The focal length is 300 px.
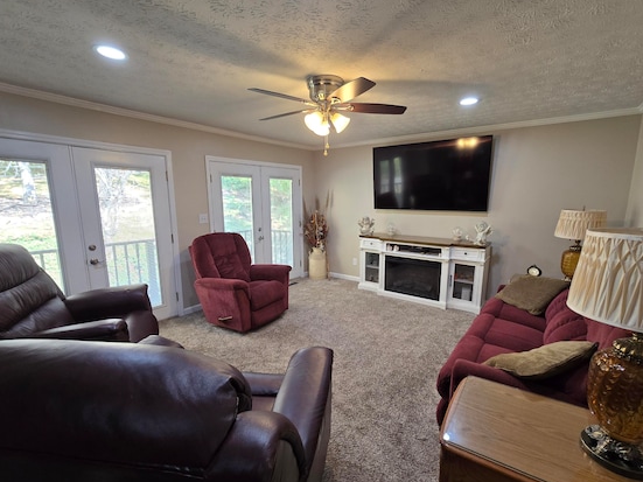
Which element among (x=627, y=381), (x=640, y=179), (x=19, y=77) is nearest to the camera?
(x=627, y=381)

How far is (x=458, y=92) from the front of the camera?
104 inches

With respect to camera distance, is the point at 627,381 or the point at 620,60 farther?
the point at 620,60

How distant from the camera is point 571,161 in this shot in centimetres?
342

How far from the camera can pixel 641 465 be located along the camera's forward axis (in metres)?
0.89

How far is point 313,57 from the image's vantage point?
6.50ft

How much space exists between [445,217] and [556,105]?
1791 mm

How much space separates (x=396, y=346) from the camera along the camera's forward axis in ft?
9.61

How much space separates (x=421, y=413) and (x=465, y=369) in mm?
790

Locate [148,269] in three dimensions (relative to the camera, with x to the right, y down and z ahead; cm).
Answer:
(-203, 34, 355)

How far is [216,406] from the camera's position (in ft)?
2.01

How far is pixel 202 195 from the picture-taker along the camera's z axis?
3982mm

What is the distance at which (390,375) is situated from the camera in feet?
7.97

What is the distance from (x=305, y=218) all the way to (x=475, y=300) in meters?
3.09

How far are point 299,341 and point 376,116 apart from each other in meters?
2.58

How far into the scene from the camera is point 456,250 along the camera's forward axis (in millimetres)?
3905

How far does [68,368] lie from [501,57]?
261cm

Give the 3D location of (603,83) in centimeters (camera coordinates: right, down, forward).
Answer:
(225, -124, 239)

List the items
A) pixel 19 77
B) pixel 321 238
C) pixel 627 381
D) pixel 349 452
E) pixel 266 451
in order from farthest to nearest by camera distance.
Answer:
pixel 321 238
pixel 19 77
pixel 349 452
pixel 627 381
pixel 266 451

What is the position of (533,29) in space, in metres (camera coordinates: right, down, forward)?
(1.15, -1.13, 1.64)

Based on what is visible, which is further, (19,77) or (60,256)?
(60,256)

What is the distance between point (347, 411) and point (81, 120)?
3532mm
